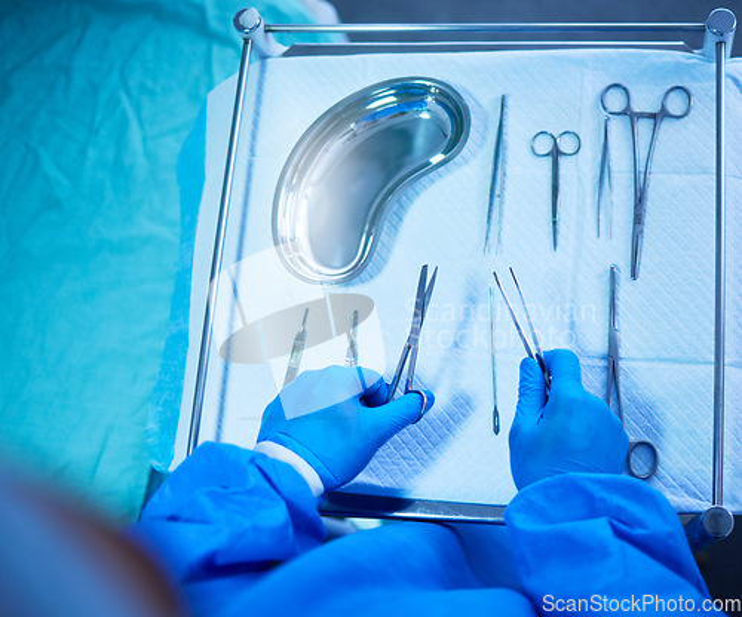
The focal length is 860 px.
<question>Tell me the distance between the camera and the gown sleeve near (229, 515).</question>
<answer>About 63 cm.</answer>
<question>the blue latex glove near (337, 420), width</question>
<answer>About 10 cm.</answer>
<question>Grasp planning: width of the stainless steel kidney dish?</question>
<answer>About 12 cm.</answer>
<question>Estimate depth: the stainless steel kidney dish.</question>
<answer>About 92 cm.</answer>
